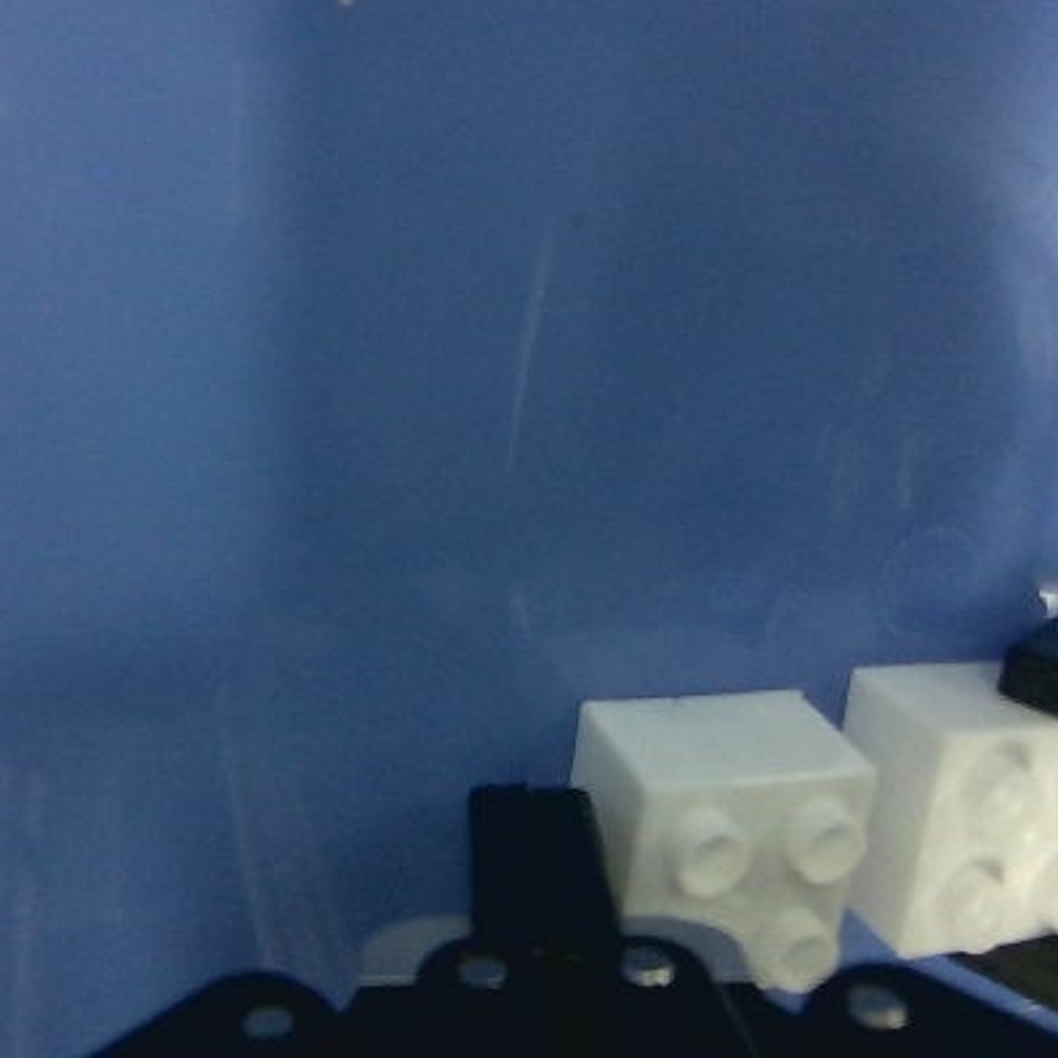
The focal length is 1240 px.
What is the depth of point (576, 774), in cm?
15.9
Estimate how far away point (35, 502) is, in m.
0.132
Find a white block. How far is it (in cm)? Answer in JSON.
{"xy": [1000, 803], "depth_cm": 15.7}
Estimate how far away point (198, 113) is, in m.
0.124
